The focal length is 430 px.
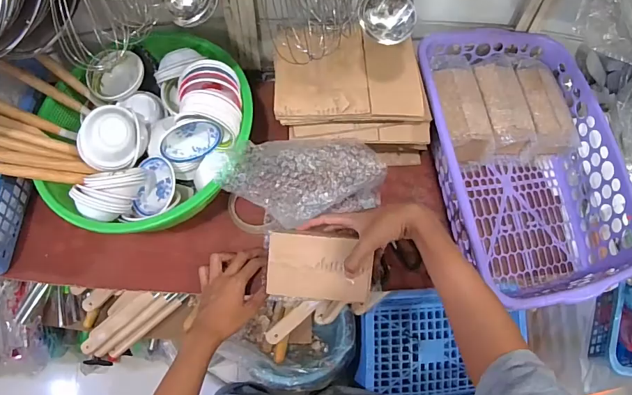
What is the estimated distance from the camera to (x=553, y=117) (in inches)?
25.31

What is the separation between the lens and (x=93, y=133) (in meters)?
0.513

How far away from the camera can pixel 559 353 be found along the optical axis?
93.6 cm

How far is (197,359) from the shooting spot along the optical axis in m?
0.485

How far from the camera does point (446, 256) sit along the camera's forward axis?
1.540 feet

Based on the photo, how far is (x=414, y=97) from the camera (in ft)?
1.898

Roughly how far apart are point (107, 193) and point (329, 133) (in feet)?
1.044

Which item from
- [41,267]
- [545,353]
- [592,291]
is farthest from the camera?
[545,353]

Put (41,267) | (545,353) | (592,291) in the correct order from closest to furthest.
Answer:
(592,291) < (41,267) < (545,353)

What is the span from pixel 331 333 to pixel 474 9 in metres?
0.791

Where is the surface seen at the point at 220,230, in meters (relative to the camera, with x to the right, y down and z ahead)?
(-0.146, 0.052, 0.650)

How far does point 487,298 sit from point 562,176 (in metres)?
0.417

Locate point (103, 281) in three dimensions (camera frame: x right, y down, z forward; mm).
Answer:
(-322, 134, 594)

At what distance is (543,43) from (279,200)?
1.920 feet

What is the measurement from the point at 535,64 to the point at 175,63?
2.062 ft

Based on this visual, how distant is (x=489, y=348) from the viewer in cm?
40.7

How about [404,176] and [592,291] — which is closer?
[592,291]

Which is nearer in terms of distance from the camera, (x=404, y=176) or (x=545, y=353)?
(x=404, y=176)

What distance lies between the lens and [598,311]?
0.810 metres

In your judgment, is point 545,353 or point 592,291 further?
point 545,353

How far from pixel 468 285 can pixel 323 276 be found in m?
0.183

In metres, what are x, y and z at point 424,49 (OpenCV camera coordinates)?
(0.176, -0.231, 0.638)

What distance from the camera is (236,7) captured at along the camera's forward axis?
0.615 meters
